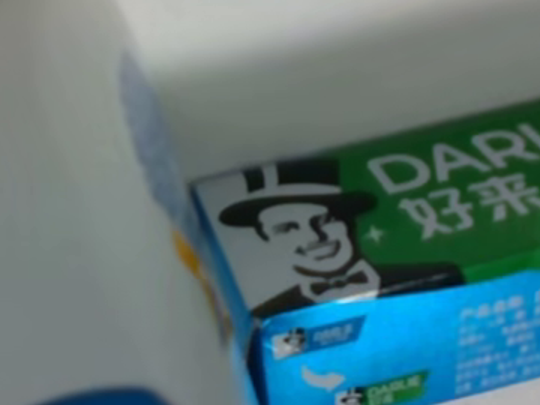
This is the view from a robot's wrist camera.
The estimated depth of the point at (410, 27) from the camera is 22 cm.
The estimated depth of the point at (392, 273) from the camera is 19 cm.
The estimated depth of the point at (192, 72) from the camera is 21 cm.
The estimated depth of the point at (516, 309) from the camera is 20 cm.
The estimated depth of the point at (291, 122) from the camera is 22 cm.
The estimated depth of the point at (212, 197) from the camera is 22 cm.
